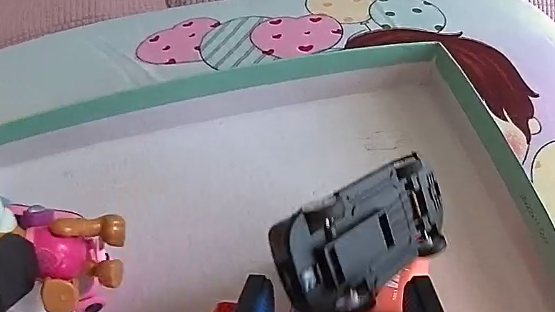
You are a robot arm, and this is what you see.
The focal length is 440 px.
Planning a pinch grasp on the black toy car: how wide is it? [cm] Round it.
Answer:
3
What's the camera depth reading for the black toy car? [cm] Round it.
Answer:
11
